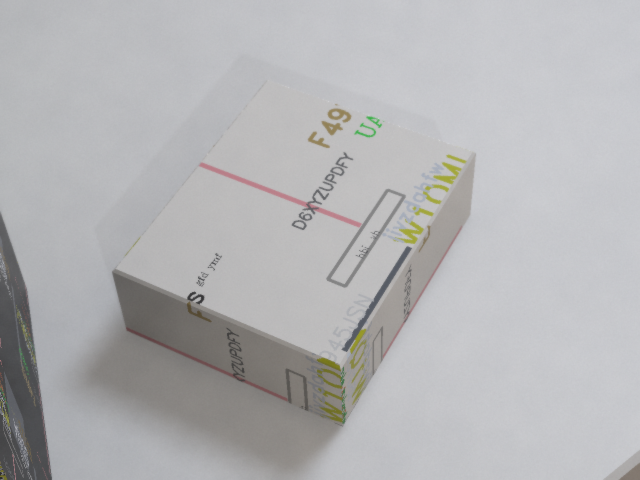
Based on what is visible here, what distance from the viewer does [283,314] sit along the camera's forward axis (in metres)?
0.32

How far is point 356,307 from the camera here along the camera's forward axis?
320 mm

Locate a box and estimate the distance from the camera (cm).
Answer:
[298, 248], 33.3 cm

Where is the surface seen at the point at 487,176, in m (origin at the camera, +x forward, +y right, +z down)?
(0.386, 0.052, -0.020)

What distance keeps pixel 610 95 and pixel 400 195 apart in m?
0.10

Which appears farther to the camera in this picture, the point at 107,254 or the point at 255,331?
the point at 107,254

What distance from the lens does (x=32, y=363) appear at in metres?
0.33

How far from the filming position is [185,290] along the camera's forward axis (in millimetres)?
325

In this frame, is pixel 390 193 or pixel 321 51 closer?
pixel 390 193

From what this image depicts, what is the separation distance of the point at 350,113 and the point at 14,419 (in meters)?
0.14

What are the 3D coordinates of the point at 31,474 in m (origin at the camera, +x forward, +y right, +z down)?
(0.283, -0.065, 0.053)

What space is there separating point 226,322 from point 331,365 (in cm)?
3.0

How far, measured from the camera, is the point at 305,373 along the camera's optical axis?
319mm

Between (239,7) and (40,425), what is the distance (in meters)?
0.18

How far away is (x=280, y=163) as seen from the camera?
1.159 feet

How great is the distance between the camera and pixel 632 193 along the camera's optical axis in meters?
0.38

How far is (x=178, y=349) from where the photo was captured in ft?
1.13
